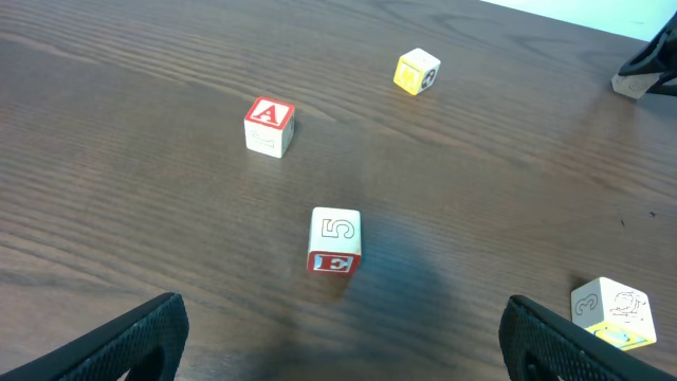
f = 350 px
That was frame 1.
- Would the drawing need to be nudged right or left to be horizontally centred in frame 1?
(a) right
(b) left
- b
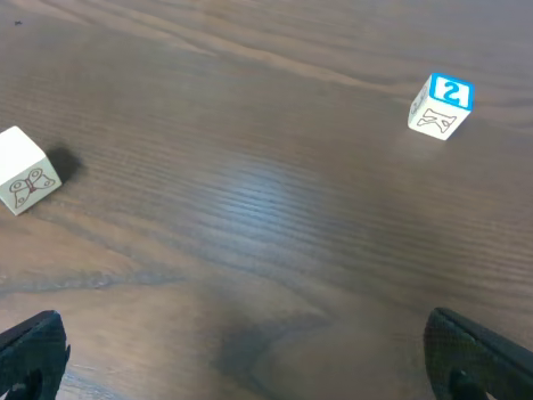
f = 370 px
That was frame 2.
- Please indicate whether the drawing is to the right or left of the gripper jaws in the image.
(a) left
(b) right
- a
